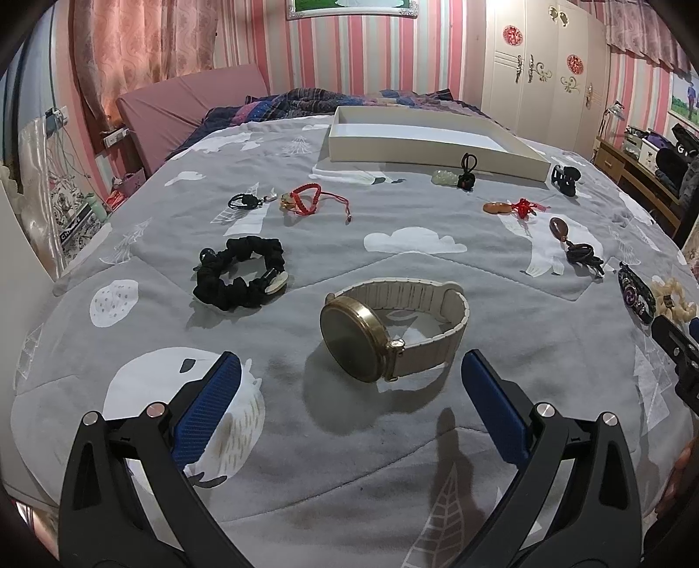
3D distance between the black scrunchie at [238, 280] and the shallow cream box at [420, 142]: 0.267m
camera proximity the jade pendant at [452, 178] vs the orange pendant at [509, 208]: the orange pendant
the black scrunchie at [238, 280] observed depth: 0.160m
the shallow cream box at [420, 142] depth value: 0.295m
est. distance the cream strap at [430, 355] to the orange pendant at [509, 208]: 0.209m
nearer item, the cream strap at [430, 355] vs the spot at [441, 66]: the cream strap at [430, 355]
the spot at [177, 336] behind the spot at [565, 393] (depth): 0.037m
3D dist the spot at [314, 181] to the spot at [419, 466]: 0.273m
